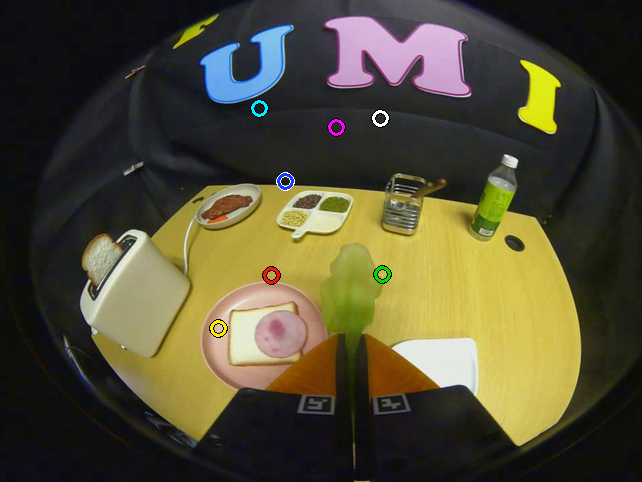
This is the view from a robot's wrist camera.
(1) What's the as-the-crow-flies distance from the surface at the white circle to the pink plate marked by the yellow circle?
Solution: About 24.9 inches.
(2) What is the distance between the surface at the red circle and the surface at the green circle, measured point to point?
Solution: About 8.0 inches.
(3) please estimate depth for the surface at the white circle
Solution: About 18.5 inches.
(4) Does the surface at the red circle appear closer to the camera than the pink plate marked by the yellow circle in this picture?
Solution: No.
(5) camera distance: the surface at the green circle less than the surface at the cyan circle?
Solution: Yes.
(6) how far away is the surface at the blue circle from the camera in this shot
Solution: About 28.1 inches.
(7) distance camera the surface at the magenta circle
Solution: About 20.7 inches.
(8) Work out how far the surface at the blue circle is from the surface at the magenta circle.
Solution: About 10.8 inches.
